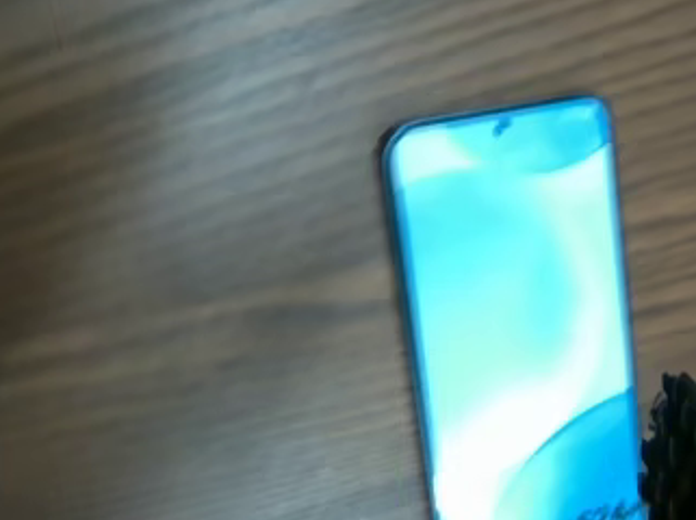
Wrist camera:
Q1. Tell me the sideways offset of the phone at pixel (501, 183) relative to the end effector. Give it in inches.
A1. Looks like 2 inches right.

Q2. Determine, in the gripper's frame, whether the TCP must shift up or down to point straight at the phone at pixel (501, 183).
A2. It's down in the gripper's frame.

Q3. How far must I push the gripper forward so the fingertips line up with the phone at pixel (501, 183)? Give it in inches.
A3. About 5 inches along the axis.

